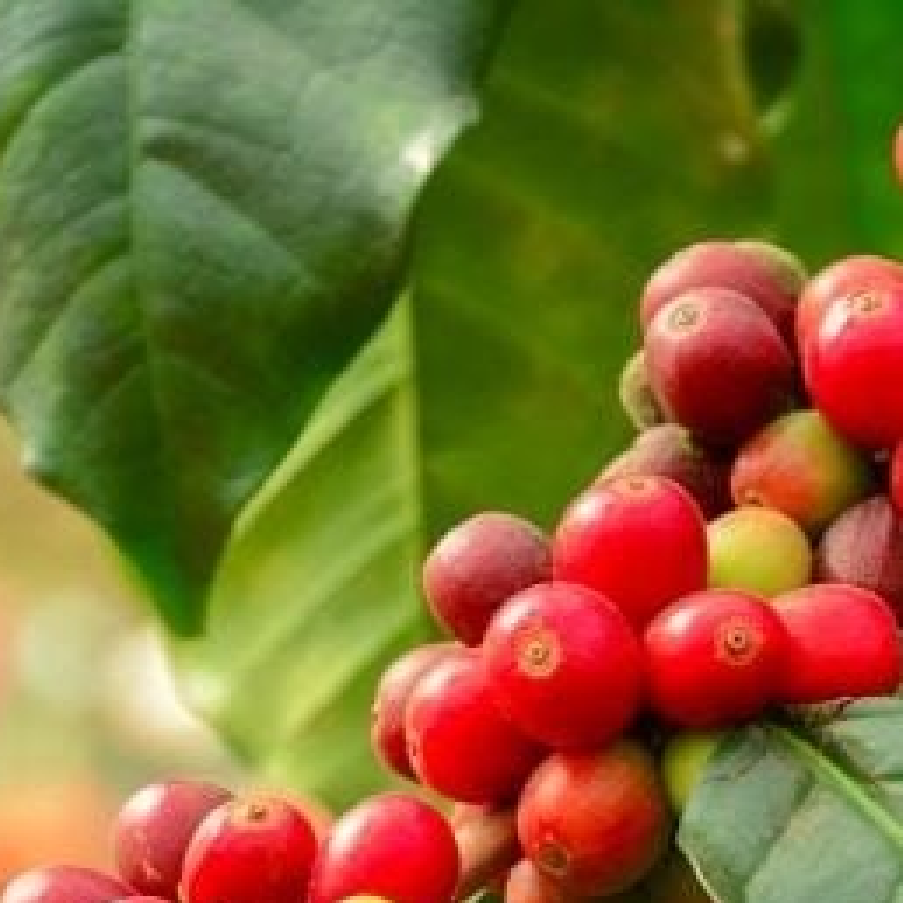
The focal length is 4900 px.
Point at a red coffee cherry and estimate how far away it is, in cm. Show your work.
Location: (565, 666)
Opposite edges: (512, 600), (617, 733)
Apparent span = √((617 − 512)² + (733 − 600)²) = 169 px
Real span ≈ 1.5 cm
Depth = focal length × real span ÷ apparent span = 4900 × 1.5 ÷ 169 = 43.5 cm
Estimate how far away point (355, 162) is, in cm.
46.8
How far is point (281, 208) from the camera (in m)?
0.47
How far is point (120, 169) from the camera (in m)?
0.48
